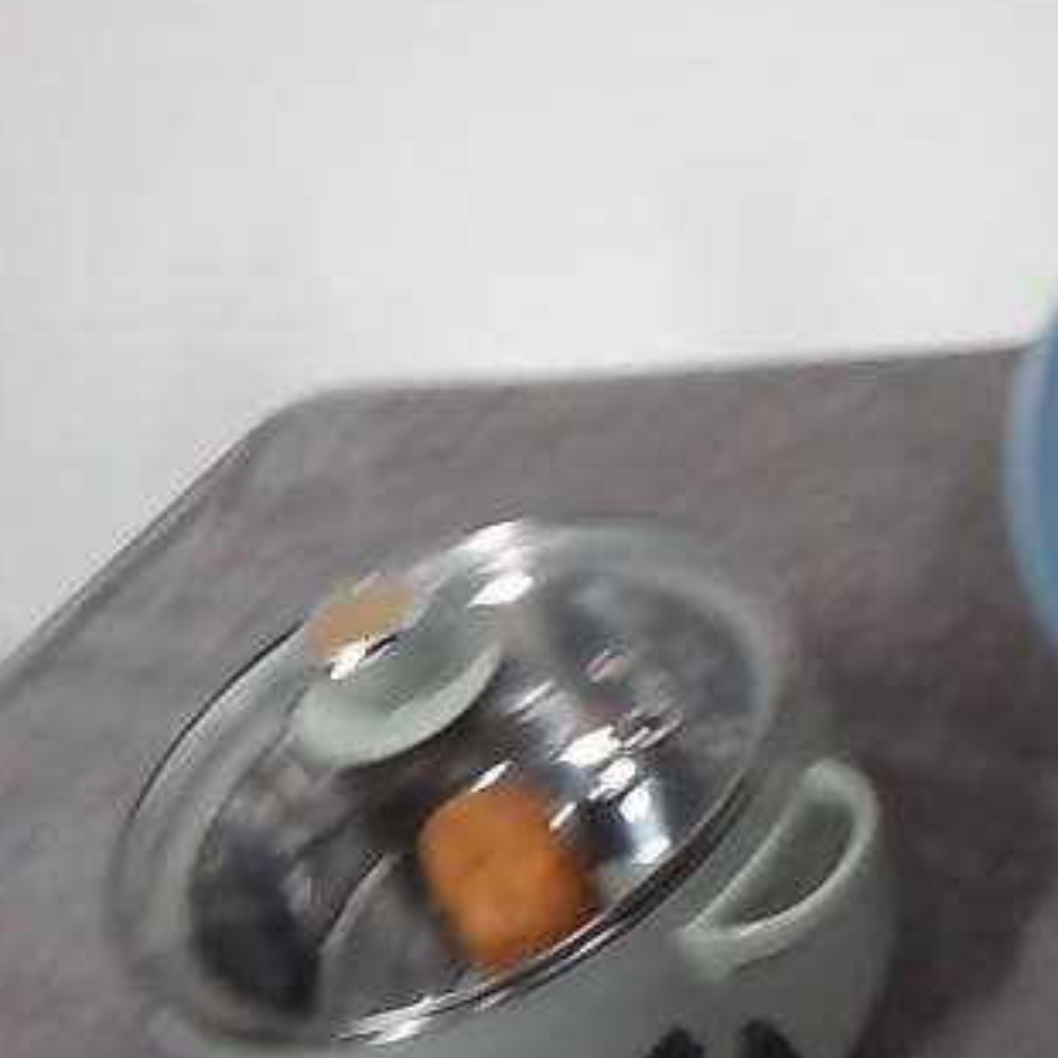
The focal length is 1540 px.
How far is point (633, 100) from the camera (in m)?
0.860
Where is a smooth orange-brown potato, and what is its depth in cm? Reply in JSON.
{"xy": [506, 875], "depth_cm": 51.5}
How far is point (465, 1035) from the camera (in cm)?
41.7
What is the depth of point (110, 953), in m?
0.715
